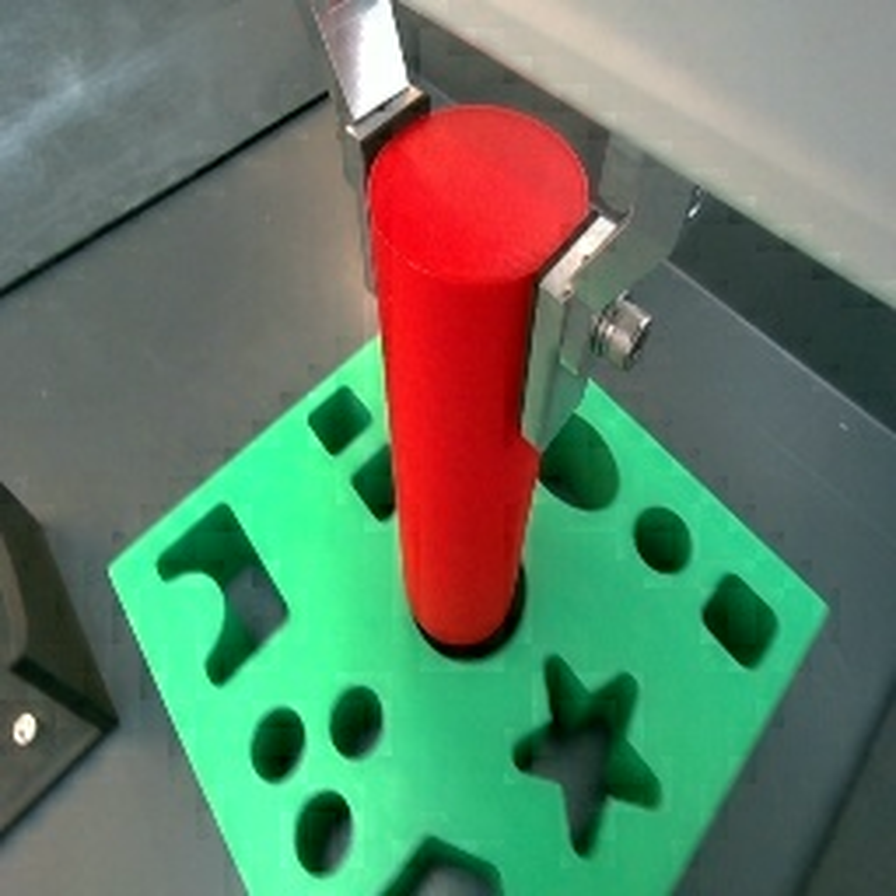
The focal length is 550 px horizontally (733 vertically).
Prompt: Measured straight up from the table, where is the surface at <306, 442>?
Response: 4.8 centimetres.

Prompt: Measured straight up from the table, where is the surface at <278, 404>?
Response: 0.0 centimetres.

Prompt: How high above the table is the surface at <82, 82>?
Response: 5.6 centimetres.

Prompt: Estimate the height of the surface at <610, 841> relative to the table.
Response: 5.0 centimetres.

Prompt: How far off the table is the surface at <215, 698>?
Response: 4.9 centimetres.

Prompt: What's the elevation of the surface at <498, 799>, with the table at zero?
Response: 5.0 centimetres.

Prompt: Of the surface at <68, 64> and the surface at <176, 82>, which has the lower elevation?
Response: The surface at <176, 82>.

